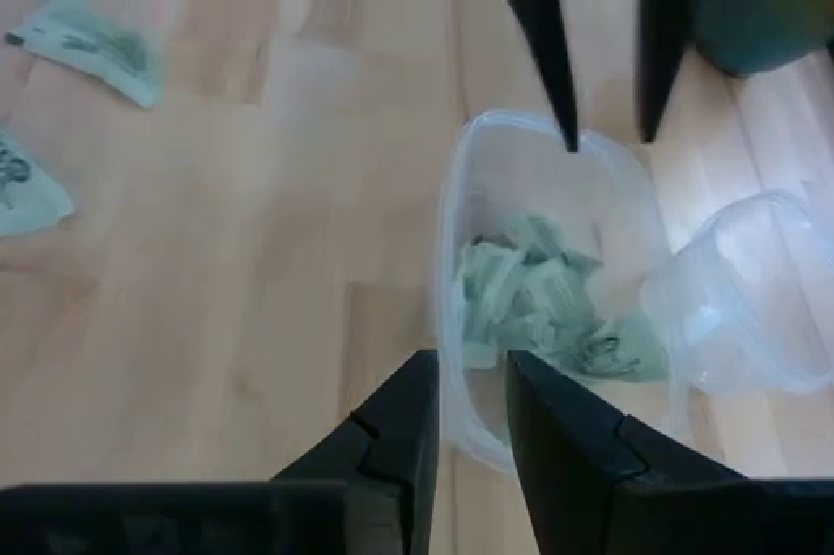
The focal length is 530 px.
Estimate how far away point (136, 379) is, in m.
0.18
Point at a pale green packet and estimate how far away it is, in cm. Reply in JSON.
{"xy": [21, 201], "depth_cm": 18.2}
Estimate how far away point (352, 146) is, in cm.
24.5
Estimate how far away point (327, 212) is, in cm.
22.6
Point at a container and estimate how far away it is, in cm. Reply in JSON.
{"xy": [791, 298], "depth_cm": 30.7}
